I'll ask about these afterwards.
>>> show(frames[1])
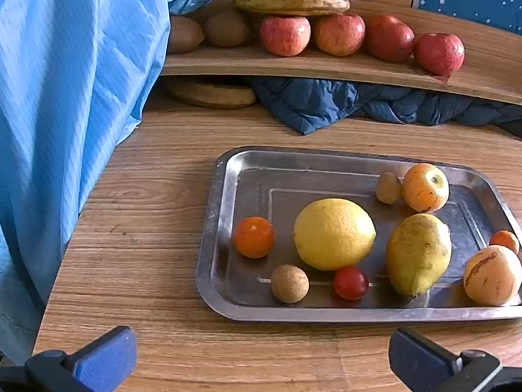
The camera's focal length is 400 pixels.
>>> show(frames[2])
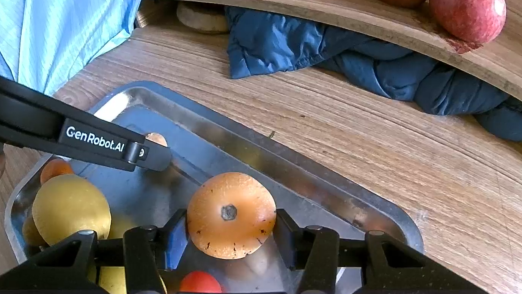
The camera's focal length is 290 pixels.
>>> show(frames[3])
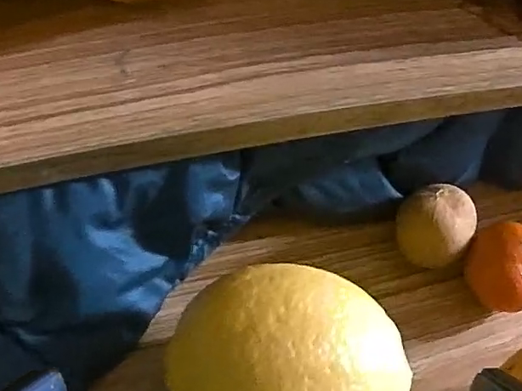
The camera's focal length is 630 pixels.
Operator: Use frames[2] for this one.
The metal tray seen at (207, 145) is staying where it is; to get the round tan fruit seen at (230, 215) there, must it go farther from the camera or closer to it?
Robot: farther
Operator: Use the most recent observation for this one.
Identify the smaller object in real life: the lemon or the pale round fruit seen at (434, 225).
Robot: the pale round fruit
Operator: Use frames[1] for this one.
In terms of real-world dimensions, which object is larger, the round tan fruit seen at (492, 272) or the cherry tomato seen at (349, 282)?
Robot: the round tan fruit
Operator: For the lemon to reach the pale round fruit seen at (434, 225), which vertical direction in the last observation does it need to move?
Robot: up
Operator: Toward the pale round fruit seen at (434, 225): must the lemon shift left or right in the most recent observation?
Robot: right
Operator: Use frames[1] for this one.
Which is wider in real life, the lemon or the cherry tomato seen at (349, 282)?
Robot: the lemon
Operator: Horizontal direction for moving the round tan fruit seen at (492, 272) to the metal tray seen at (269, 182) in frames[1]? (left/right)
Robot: left
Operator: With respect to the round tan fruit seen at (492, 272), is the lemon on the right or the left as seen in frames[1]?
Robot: left
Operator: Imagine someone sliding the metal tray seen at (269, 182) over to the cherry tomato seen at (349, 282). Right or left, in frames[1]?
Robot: right
